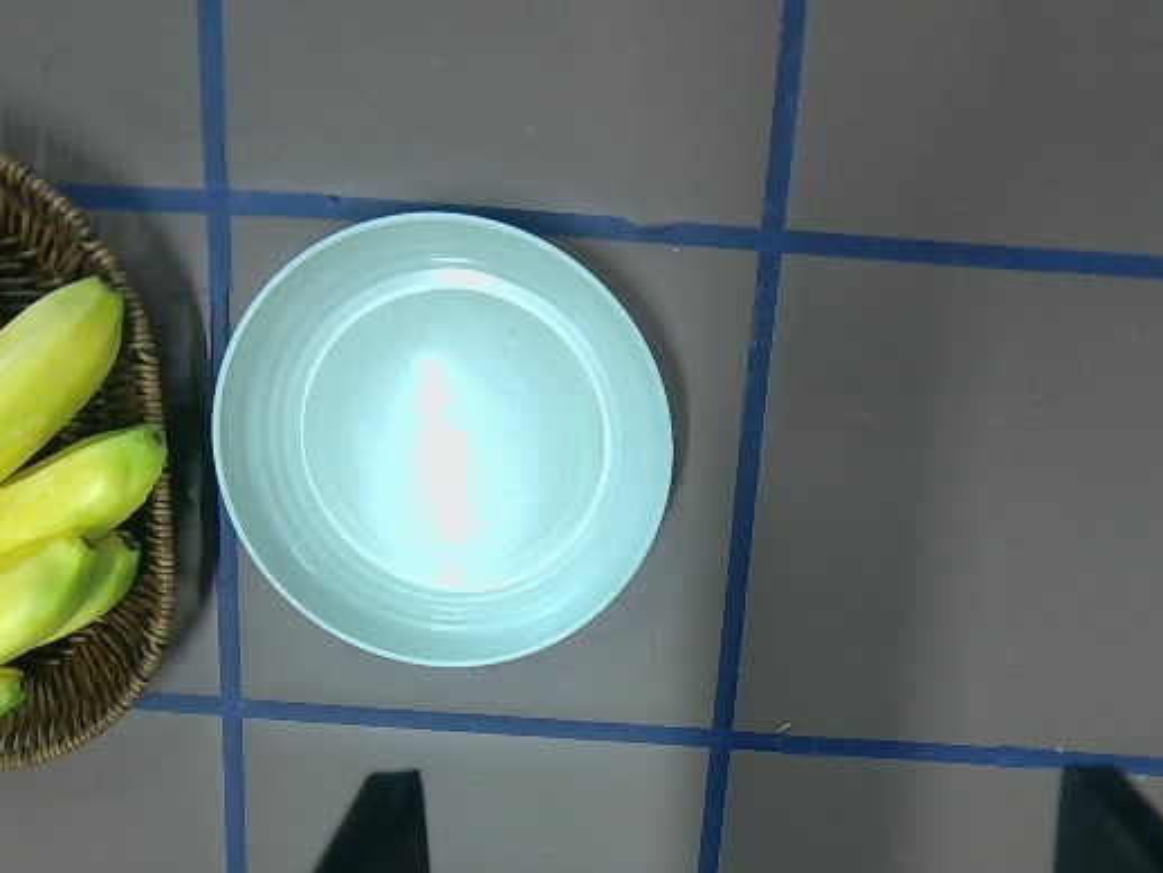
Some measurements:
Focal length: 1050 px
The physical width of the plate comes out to 196 millimetres.
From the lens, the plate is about 467 millimetres away.
